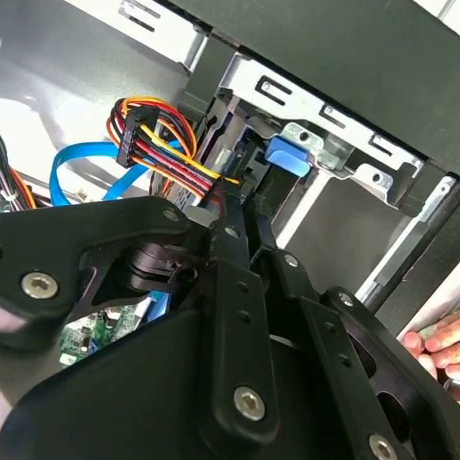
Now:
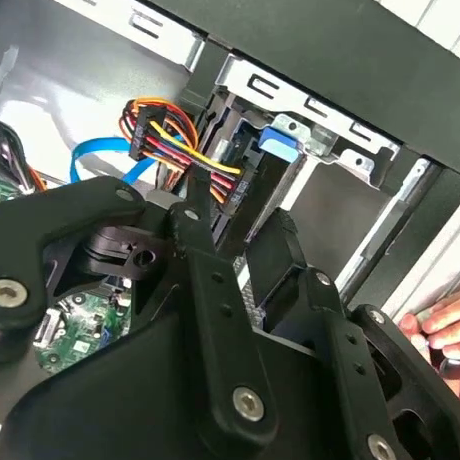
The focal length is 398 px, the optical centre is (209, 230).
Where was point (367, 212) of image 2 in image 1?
[380, 231]
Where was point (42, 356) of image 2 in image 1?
hidden
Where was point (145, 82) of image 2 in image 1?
[140, 81]
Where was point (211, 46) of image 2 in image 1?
[215, 42]
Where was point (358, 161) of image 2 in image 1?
[375, 177]
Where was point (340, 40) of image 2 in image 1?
[364, 40]
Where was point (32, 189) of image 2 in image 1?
[15, 194]
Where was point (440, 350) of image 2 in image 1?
[443, 369]
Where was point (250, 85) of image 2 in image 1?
[258, 89]
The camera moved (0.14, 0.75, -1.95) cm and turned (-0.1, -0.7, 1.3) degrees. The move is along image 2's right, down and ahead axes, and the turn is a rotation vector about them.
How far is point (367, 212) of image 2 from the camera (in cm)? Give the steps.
Same point in image 1: (380, 231)
Lens distortion: small
With the camera's turn undone = (380, 231) rotated by (0.1, 0.7, -1.3) degrees = (386, 226)
Shift in x = 386 − 367 = 19 px
Pixels from centre = 386 − 209 = 177 px
Depth = (focal length × move right − pixels from centre × move ahead) / shift = (398 × 0.14 − 177 × (-1.95)) / 19 = (55.72 − (-345.15)) / 19 = 400.87 / 19 = 21.1 cm
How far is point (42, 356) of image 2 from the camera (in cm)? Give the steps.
Same point in image 1: hidden, so can't triangulate
Depth by eye ≈ 37.8 cm
